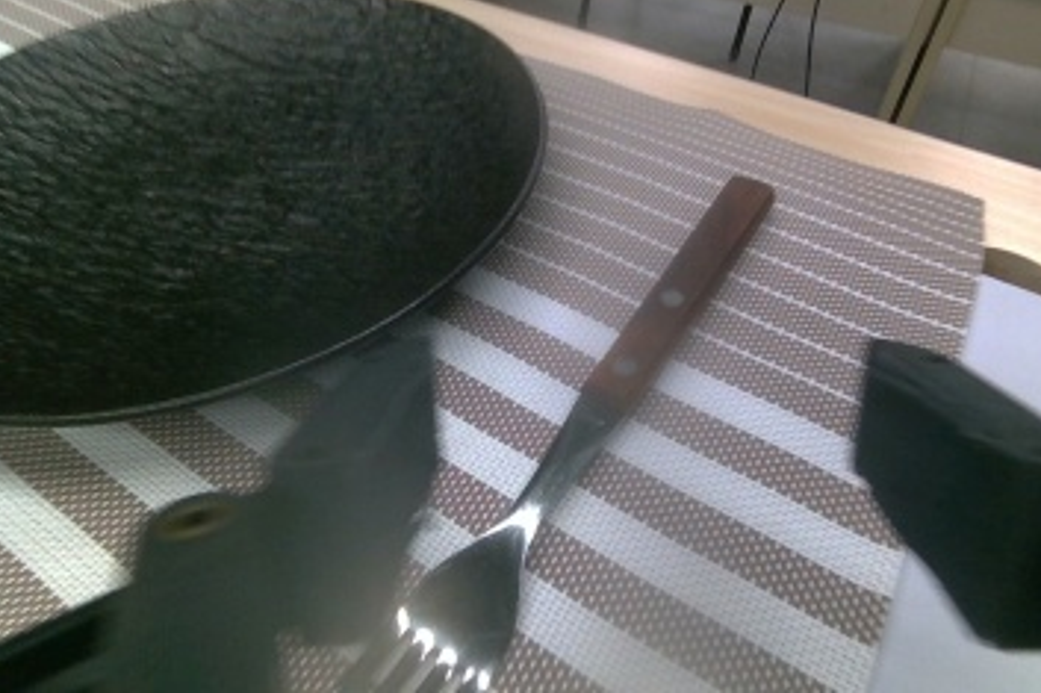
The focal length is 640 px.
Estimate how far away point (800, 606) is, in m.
0.132
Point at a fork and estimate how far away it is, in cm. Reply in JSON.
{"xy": [440, 656], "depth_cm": 12.6}
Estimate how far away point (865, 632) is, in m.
0.129
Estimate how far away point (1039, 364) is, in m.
0.171
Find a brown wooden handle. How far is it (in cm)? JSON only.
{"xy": [673, 302], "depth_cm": 17.9}
